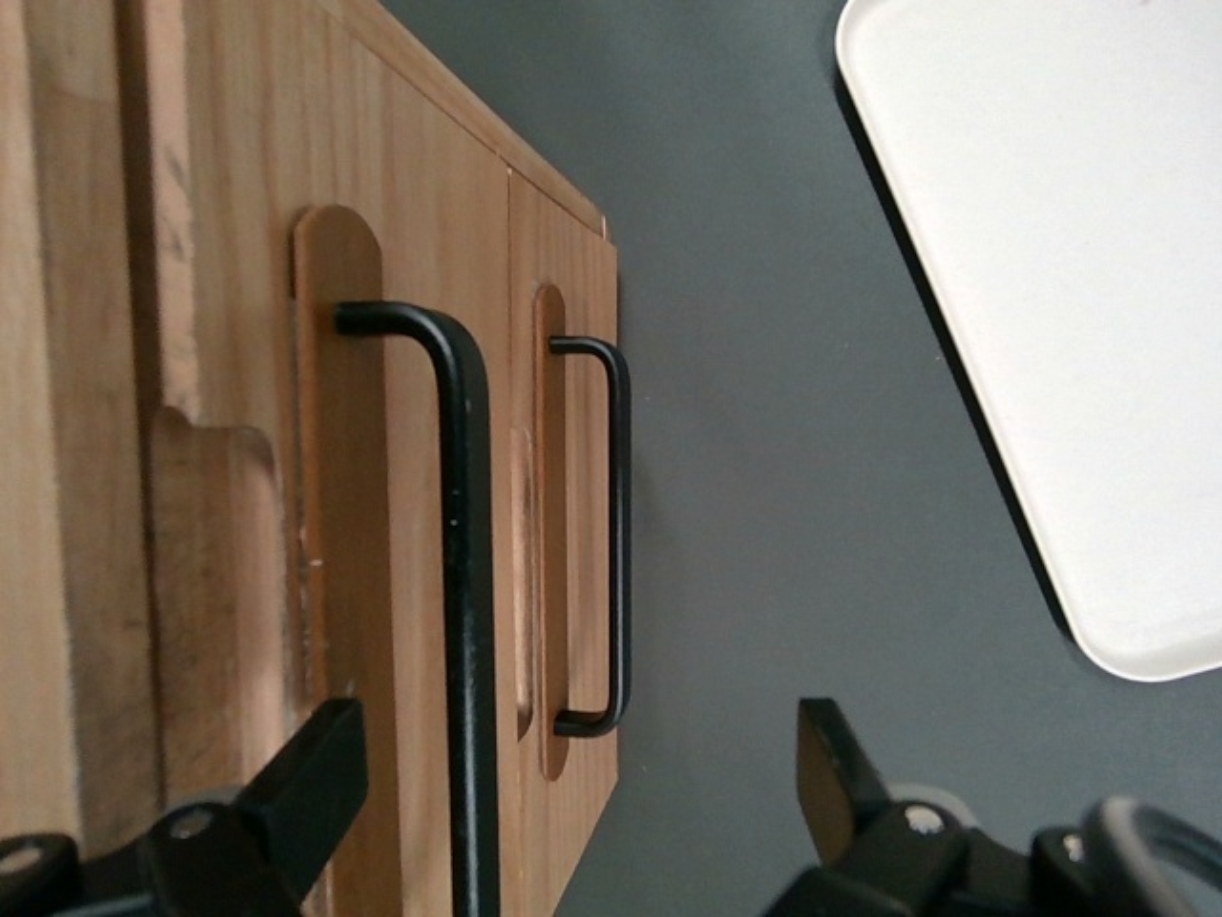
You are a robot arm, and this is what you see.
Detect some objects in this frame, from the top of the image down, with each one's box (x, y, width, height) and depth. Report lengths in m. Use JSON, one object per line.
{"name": "white tray", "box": [836, 0, 386, 680], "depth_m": 0.365}
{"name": "wooden cabinet", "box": [0, 0, 617, 917], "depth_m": 0.124}

